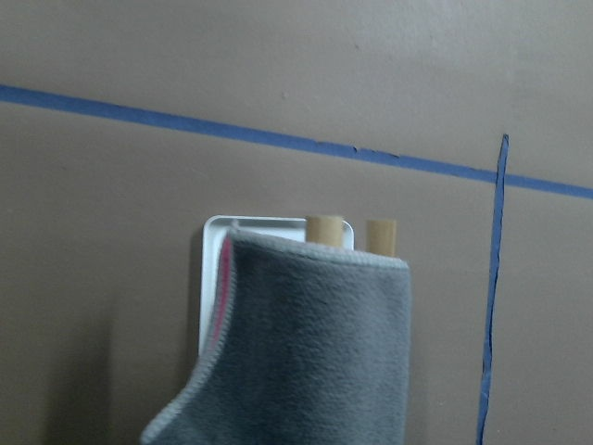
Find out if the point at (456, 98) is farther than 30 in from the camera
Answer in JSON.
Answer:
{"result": false}
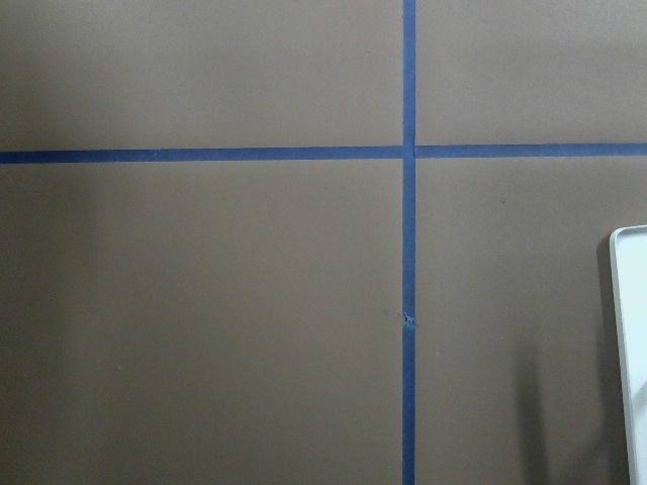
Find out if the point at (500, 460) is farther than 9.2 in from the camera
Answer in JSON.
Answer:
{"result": true}
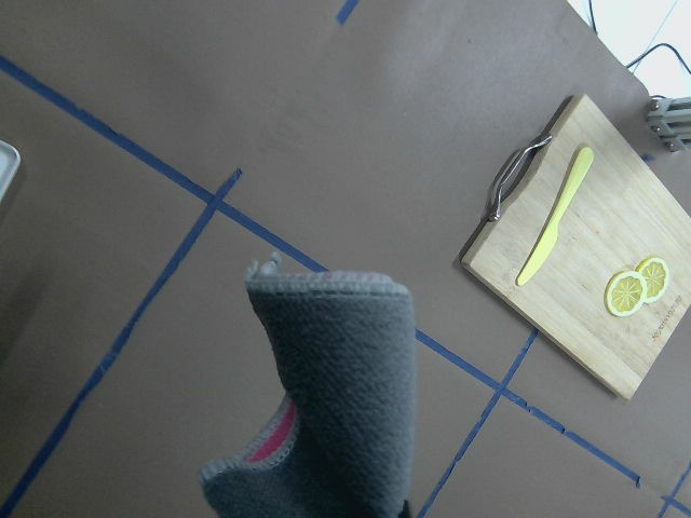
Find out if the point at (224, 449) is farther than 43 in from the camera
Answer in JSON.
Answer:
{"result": false}
